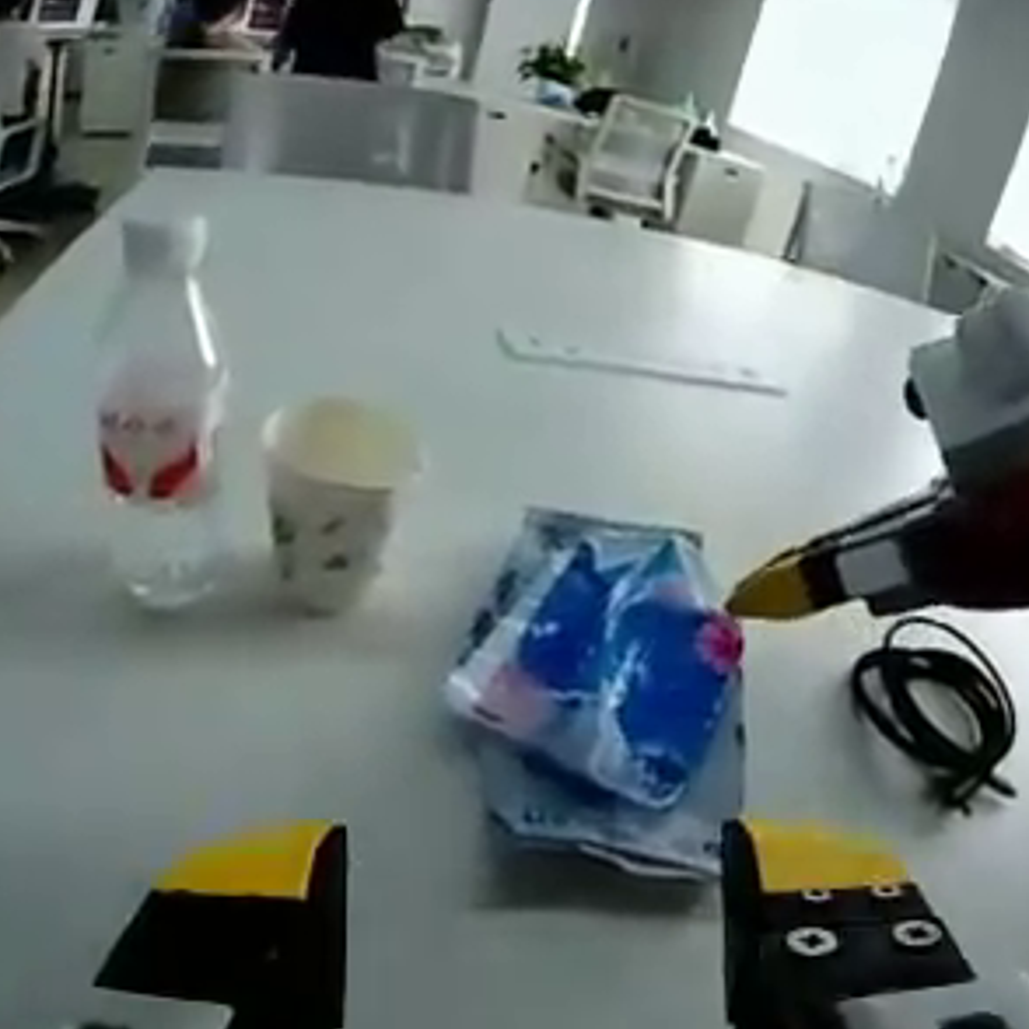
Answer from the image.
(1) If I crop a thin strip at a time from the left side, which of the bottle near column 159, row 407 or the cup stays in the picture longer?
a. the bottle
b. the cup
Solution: b
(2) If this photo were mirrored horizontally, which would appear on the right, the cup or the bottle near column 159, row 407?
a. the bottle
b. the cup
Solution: a
